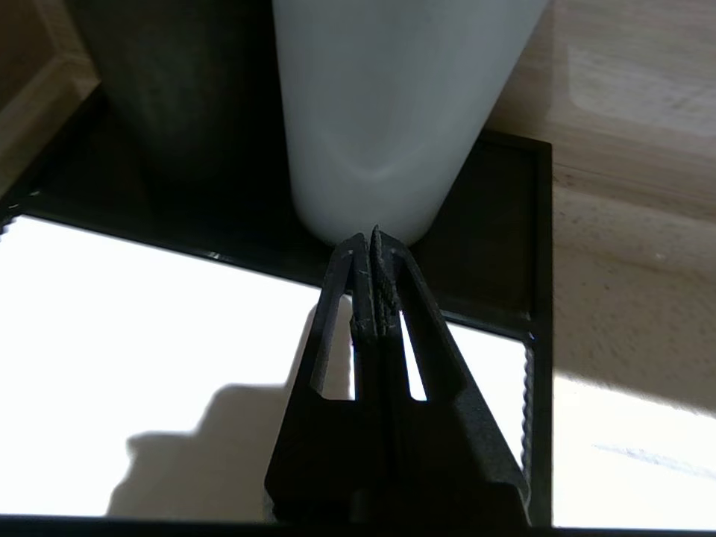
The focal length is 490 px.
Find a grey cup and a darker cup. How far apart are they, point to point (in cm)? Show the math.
Grey cup: pixel (373, 113), depth ≈ 13.2 cm
Darker cup: pixel (172, 89), depth ≈ 15.1 cm
Difference across the image ≈ 6.2 cm
Depth difference = 15.1 - 13.2 = 1.9 cm
Straight-line distance = √(difference across the image² + depth difference²) = √(6.2² + 1.9²) = 6.5 cm
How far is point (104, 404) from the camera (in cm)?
14.7
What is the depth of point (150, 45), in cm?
13.7
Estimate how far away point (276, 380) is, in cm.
15.6
